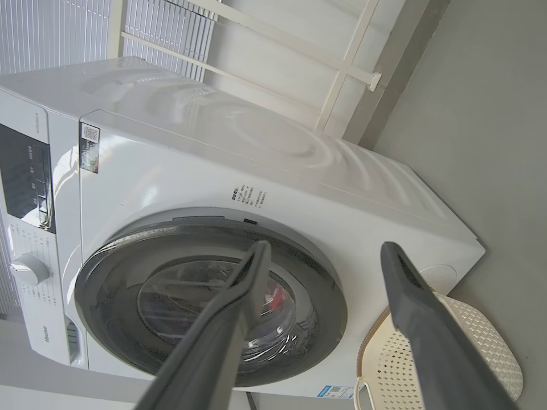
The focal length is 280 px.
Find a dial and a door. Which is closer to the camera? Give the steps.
Dial: pixel (26, 268), depth ≈ 45.8 cm
Door: pixel (323, 318), depth ≈ 52.2 cm
Compare the depths: 45.8 < 52.2
Closer: dial
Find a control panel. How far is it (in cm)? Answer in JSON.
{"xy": [23, 170], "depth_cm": 37.9}
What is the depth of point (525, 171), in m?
0.502
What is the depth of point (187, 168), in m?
0.385
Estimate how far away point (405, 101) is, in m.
0.972
